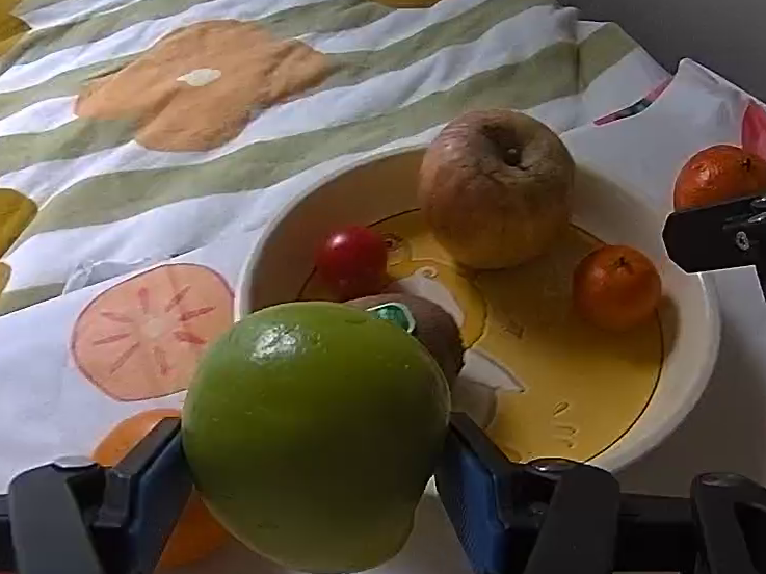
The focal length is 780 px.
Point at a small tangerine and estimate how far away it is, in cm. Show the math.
Location: (617, 287)
Edges: (617, 244), (617, 332)
Size in pixels = 332 - 244 = 88 px
True size ≈ 3.7 cm
Distance = focal length × true size / size in pixels = 780 × 3.7 / 88 = 32.8 cm
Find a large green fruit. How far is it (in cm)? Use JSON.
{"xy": [316, 438], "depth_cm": 12.2}
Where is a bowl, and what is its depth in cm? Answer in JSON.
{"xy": [693, 370], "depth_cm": 26.8}
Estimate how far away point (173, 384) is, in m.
0.33
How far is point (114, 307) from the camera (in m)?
0.37
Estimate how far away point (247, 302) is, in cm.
31.4
